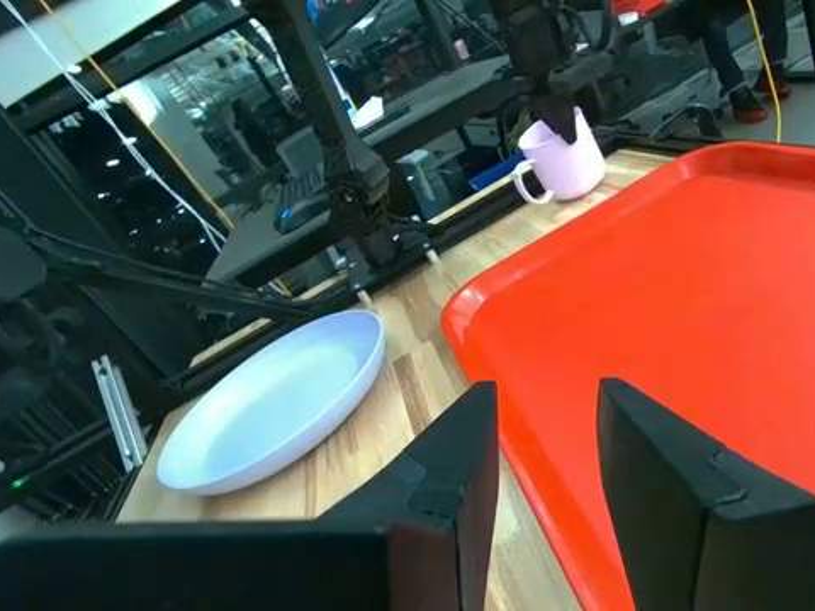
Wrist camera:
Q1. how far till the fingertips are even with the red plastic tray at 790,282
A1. 10.3 in

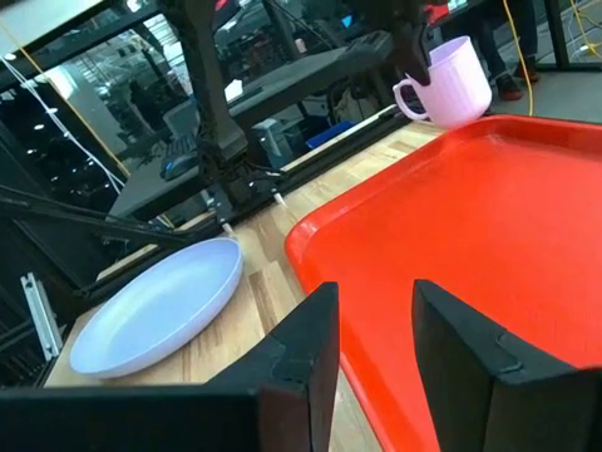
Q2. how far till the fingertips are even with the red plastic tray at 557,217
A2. 10.0 in

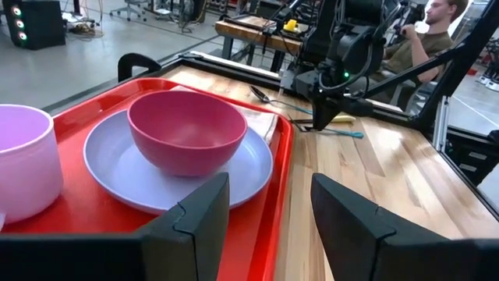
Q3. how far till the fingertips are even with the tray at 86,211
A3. 5.2 in

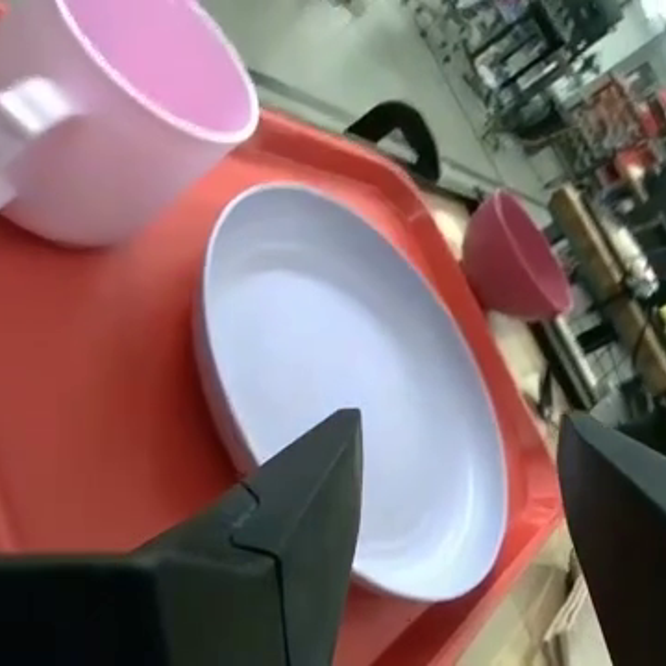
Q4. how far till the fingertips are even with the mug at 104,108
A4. 4.5 in

